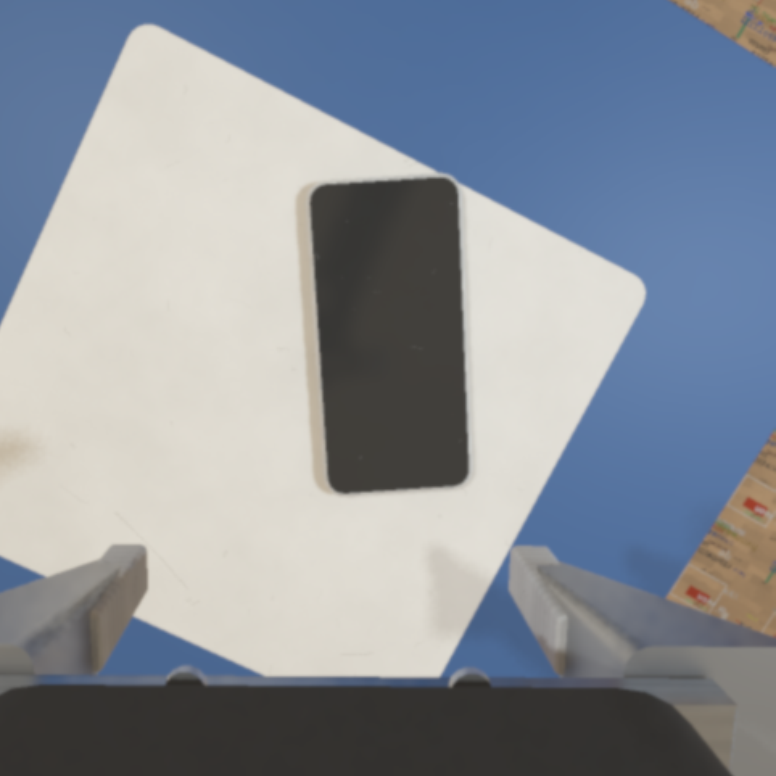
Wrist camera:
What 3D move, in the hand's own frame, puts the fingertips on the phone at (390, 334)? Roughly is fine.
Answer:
3 cm to the right, 3 cm up, 19 cm forward
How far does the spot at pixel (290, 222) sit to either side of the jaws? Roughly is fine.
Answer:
2 cm to the left
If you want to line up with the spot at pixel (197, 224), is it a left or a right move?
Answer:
left
